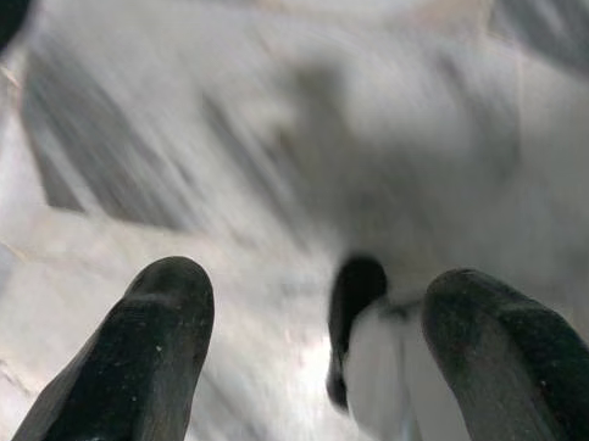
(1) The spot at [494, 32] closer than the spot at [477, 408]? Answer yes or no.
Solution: No.
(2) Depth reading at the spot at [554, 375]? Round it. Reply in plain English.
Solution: The range from the camera to the spot at [554, 375] is 6 cm.
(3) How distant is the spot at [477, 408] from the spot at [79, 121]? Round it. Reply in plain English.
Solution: The Euclidean distance from the spot at [79, 121] to the spot at [477, 408] measures 69 cm.
